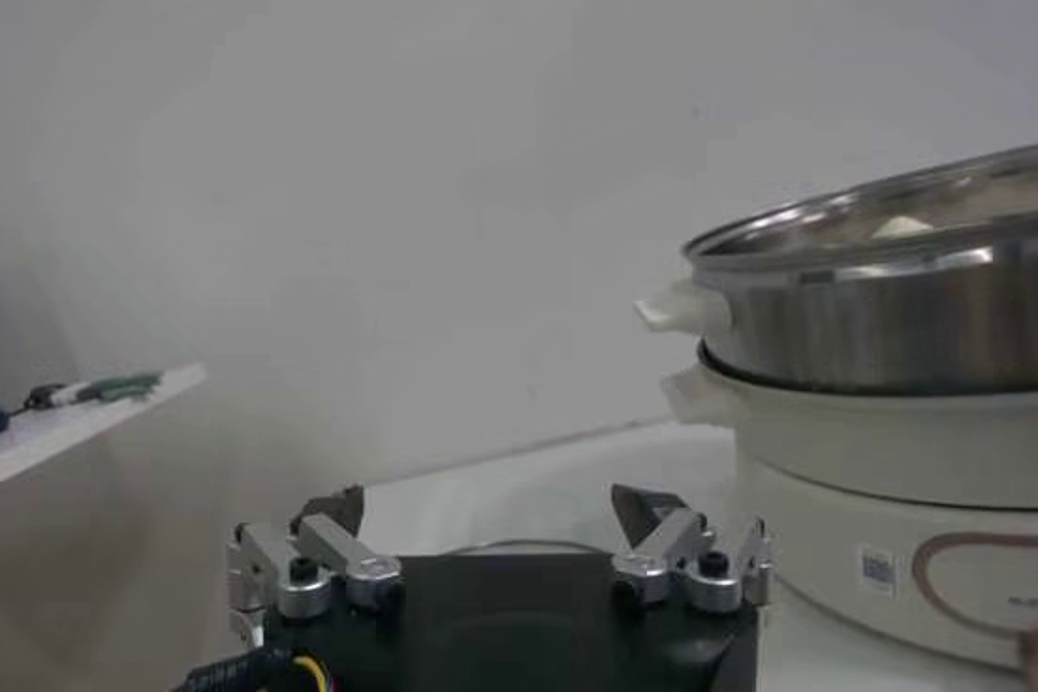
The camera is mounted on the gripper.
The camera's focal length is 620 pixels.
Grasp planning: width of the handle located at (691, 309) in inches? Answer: 2.2
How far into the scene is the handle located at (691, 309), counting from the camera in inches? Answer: 14.1
